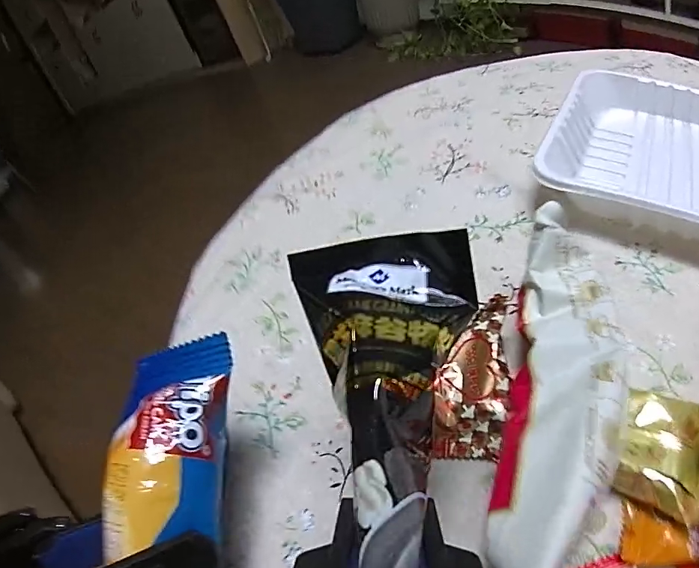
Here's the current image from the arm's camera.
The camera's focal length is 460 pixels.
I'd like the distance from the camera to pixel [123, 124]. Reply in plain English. The photo places pixel [123, 124] at a depth of 3.11 m.
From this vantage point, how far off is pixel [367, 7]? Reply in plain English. The scene depth at pixel [367, 7] is 2.07 m.
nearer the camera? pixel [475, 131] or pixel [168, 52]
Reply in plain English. Between pixel [475, 131] and pixel [168, 52], the one more in the foreground is pixel [475, 131].
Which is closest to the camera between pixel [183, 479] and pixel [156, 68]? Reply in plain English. Weighing pixel [183, 479] against pixel [156, 68] for camera distance, the nearer is pixel [183, 479].
